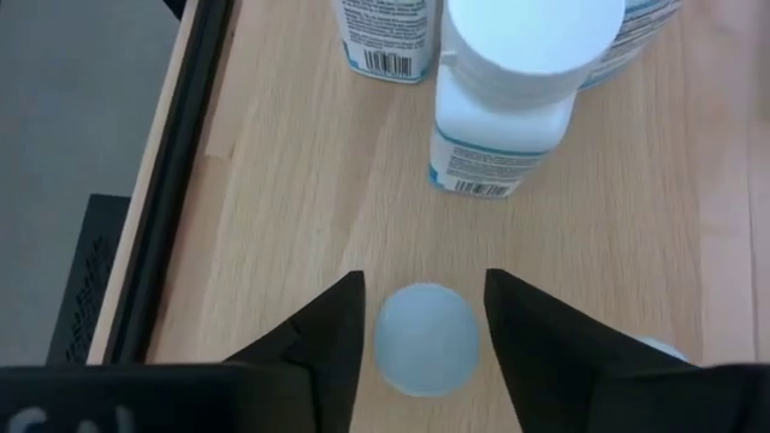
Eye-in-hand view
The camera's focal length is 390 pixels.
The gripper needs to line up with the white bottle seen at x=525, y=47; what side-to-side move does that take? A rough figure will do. 2 cm right to line up with the white bottle seen at x=525, y=47.
